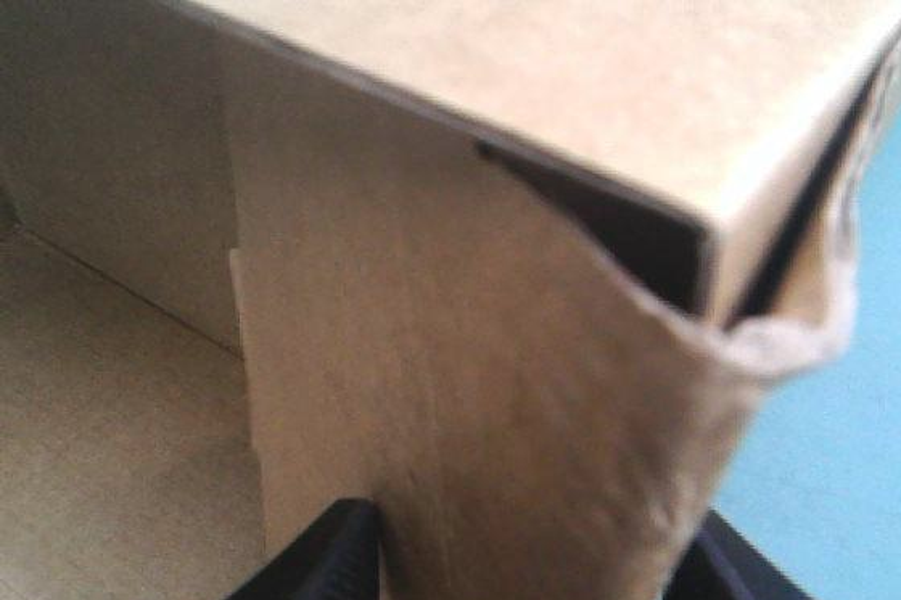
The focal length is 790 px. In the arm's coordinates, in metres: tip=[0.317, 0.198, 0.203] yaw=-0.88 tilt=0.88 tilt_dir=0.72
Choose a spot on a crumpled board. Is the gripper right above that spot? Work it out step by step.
Crumpled board: pixel (515, 481)
Where the gripper would land: (521, 557)
Gap right in the image ≈ 0.000 m
Gap up in the image ≈ 0.000 m
Image right, in the arm's axes = (cos(yaw), sin(yaw)) = (cos(-0.88), sin(-0.88)) = (0.637, -0.771)
Image up, in the arm's axes = (-sin(yaw), cos(yaw)) = (0.771, 0.637)
Move = gap right · image right + gap up · image up = 0.000 · (0.637, -0.771) + 0.000 · (0.771, 0.637) = (0.000, 0.000) m
Target = tip + move = (0.317, 0.198) + (0.000, 0.000) = (0.317, 0.198) m
Length of the move = √(0.000² + 0.000²) = 0.000 m
Lined up (within 0.02 m)? 0.000 < 0.02, so yes
